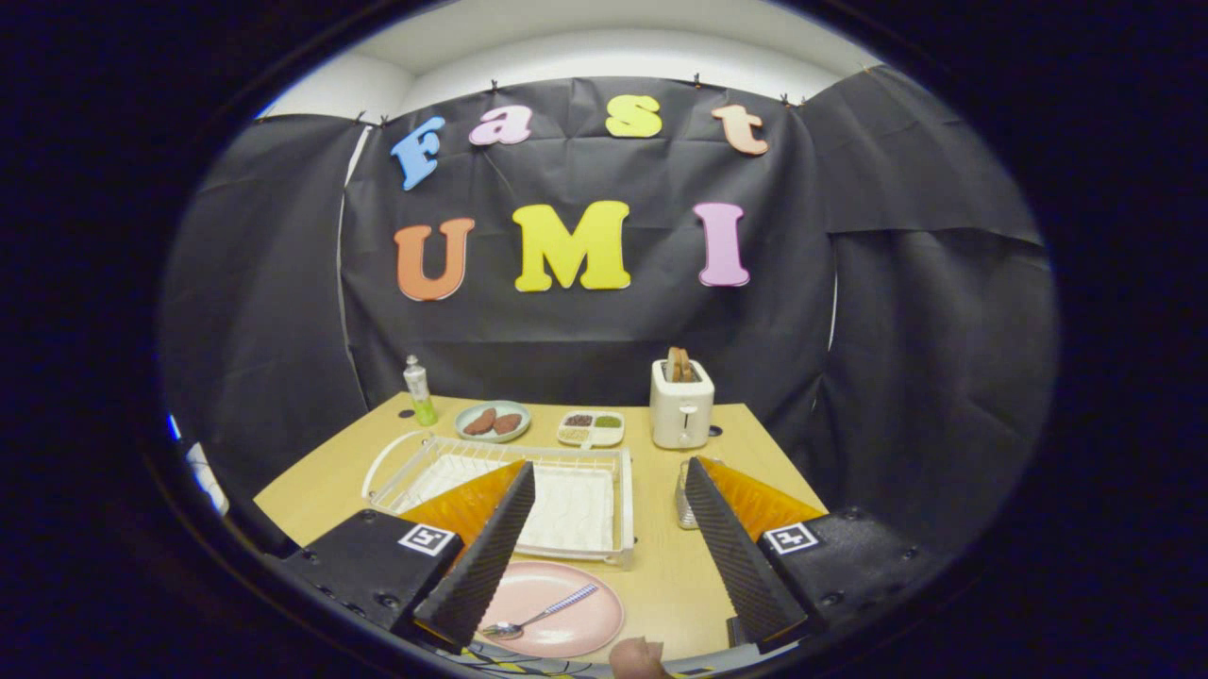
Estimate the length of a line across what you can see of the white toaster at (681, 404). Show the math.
Real size ≈ 13.1 cm
Edges: (650, 404), (712, 404)
Apparent size = 712 - 650 = 62 px
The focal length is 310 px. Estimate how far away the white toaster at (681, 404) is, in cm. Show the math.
Depth = focal length * real size / apparent size = 310 * 13.1 / 62 = 65.5 cm
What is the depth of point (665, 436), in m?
0.628
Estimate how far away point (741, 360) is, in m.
0.929
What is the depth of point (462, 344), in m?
0.898
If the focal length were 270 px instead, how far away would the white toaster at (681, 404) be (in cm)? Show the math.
Depth = focal length * real size / apparent size = 270 * 13.1 / 62 = 57.0 cm
